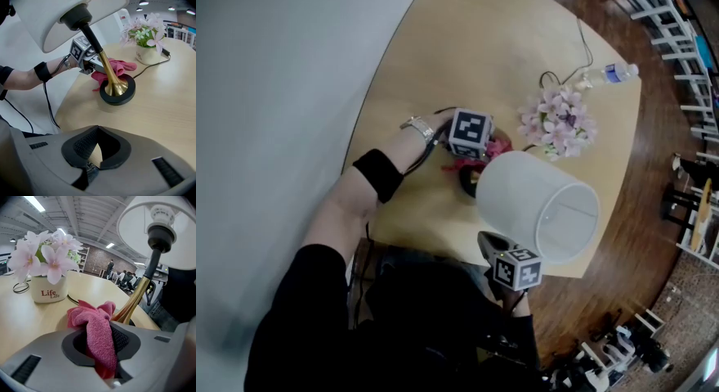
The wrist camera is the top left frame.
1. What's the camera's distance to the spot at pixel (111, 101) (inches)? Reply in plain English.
Seen from the camera, the spot at pixel (111, 101) lies at a depth of 7.0 inches.
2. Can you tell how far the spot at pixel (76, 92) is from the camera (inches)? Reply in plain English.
The camera sees the spot at pixel (76, 92) at a depth of 13.6 inches.
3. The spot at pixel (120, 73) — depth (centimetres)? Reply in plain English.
The range from the camera to the spot at pixel (120, 73) is 18.2 centimetres.
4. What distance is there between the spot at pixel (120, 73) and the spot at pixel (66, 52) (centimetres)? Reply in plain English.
The segment joining the spot at pixel (120, 73) and the spot at pixel (66, 52) has a length of 45.6 centimetres.
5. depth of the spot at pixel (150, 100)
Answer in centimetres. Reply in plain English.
The spot at pixel (150, 100) sits 13.6 centimetres from the camera.
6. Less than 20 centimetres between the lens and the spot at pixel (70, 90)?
No
